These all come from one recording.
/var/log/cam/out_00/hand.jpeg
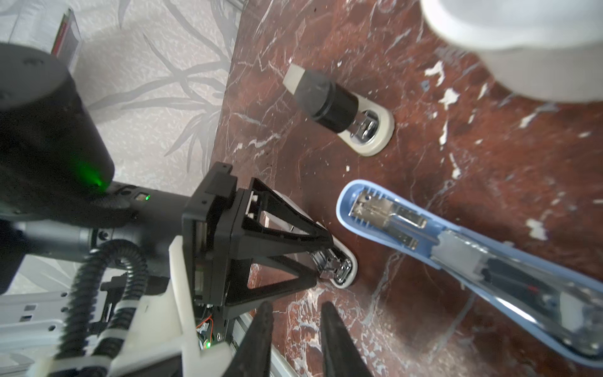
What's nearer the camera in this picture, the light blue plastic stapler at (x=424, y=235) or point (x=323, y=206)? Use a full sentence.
Comparing the light blue plastic stapler at (x=424, y=235) and point (x=323, y=206), the smaller distance from the camera belongs to the light blue plastic stapler at (x=424, y=235).

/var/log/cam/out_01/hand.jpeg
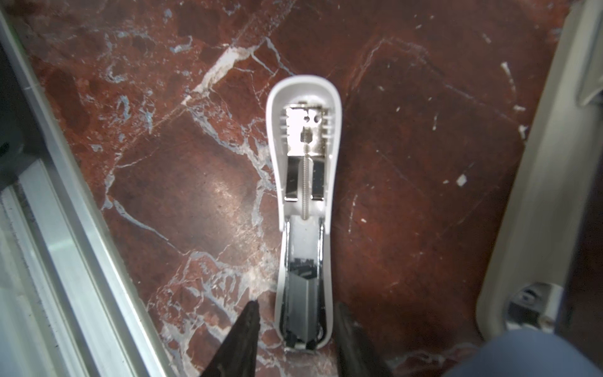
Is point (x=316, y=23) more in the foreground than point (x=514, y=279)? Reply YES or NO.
NO

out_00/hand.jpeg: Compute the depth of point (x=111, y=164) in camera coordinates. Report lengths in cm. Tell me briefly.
Point (x=111, y=164) has a depth from the camera of 13.0 cm.

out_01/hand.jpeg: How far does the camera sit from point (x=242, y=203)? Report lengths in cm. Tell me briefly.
Point (x=242, y=203) sits 11.9 cm from the camera.

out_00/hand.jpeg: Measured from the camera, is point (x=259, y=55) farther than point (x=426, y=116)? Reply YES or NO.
YES

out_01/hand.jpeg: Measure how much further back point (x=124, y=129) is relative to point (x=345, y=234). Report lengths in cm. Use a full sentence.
Point (x=124, y=129) is farther from the camera than point (x=345, y=234) by 2.8 cm.

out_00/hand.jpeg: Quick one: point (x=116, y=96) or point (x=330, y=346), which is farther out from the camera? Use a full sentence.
Comparing point (x=330, y=346) with point (x=116, y=96), the object at greater depth is point (x=116, y=96).

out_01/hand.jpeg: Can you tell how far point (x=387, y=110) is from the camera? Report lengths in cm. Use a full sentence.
Seen from the camera, point (x=387, y=110) lies at a depth of 10.9 cm.

